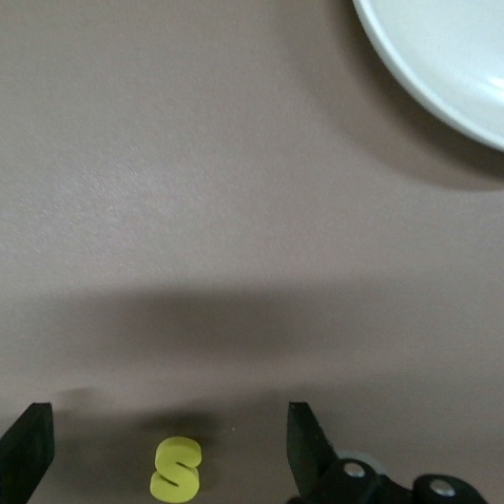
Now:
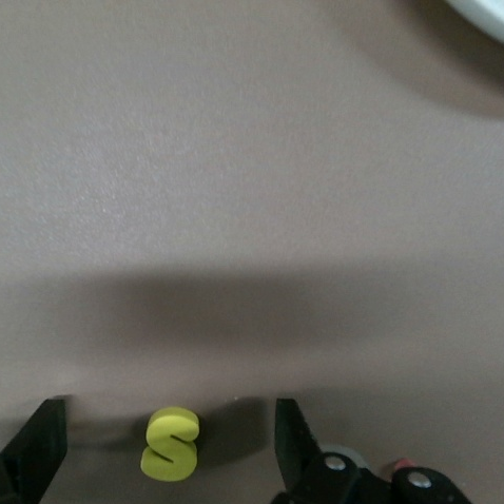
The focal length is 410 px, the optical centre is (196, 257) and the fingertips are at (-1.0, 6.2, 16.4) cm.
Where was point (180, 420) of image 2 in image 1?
[185, 449]
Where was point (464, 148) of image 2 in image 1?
[435, 203]
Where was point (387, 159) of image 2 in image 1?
[368, 208]
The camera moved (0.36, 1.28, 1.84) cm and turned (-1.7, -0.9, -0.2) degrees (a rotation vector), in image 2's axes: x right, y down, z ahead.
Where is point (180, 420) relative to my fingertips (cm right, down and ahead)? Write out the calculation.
Same point in image 1: (185, 449)
Lens distortion: small, but the parallax is too slight for a reliable depth
Depth ≈ 15.2 cm
Right of the camera = (x − centre x) × depth / focal length = (180 − 196) × 15.2 / 410 = -0.6 cm
Down from the camera = (y − centre y) × depth / focal length = (420 − 257) × 15.2 / 410 = 6.0 cm
From the fingertips = (right, down, depth) − fingertips = (-0.6, 6.0, 15.2) − (-1.0, 6.2, 16.4) = (0.4, -0.2, -1.2) cm
Would closing now pinch that exact spot? yes
